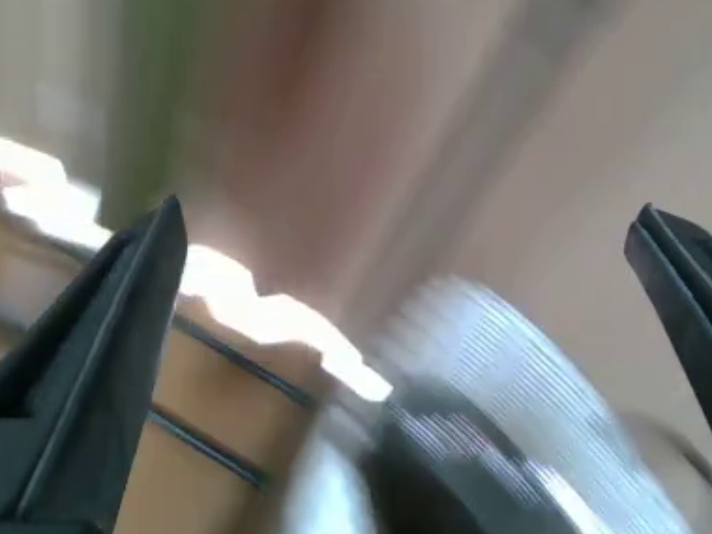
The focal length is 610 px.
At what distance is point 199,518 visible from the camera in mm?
815

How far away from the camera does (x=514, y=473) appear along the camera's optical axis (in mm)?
733

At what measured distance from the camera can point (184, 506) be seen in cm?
81.6

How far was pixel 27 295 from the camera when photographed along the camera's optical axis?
0.922 meters

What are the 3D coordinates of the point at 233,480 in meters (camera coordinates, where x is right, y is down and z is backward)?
(-0.171, 0.297, -0.853)

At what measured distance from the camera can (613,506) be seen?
0.631 m

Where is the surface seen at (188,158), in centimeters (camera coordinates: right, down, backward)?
(-25.7, -16.7, -93.1)

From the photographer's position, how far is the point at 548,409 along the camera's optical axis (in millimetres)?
693

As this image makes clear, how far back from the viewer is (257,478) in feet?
2.855

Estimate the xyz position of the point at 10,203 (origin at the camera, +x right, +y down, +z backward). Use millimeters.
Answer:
(-570, -105, -1003)

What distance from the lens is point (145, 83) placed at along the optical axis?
86.1cm

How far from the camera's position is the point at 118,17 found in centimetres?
79.8
